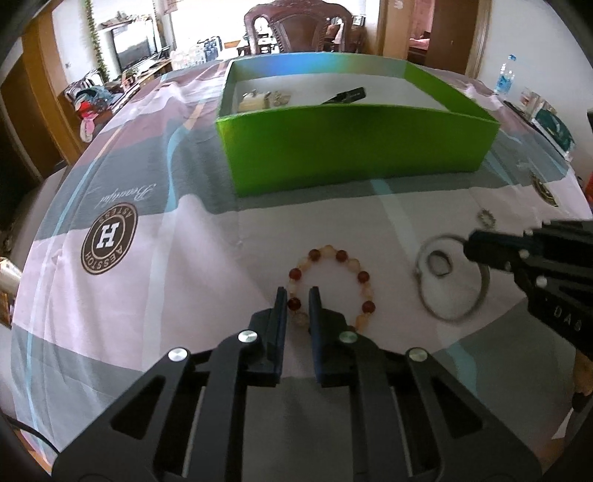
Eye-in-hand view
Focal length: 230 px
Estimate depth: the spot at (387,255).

0.149 m

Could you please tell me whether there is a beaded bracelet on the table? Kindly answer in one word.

Yes

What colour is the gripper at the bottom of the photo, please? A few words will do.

Black

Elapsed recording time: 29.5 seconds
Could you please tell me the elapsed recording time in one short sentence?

The elapsed recording time is 29.5 seconds.

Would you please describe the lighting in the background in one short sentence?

Bright light comes in from the back of the room, leaving the area near the top overexposed.

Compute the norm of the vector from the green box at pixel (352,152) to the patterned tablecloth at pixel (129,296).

0.202 m

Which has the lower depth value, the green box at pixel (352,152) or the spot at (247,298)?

the spot at (247,298)

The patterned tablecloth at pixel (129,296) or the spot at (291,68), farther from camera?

the spot at (291,68)

